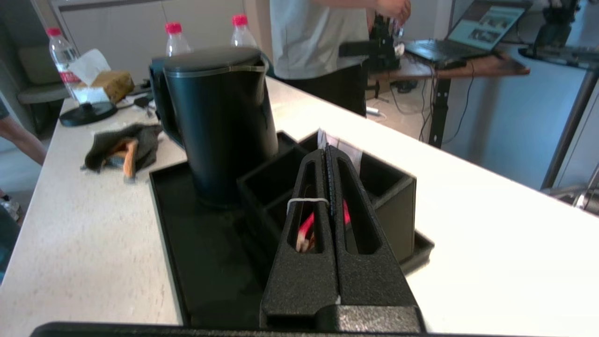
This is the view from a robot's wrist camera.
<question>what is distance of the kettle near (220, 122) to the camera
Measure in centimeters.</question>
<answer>35.0 centimeters</answer>
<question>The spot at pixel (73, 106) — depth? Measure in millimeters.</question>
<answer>915 millimeters</answer>
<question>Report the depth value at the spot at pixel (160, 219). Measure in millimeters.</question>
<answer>383 millimeters</answer>
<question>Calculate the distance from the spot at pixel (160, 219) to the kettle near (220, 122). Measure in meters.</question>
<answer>0.150 meters</answer>
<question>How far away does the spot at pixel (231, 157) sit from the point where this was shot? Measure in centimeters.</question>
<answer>37.5 centimeters</answer>
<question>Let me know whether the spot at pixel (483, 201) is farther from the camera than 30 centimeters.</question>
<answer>Yep</answer>
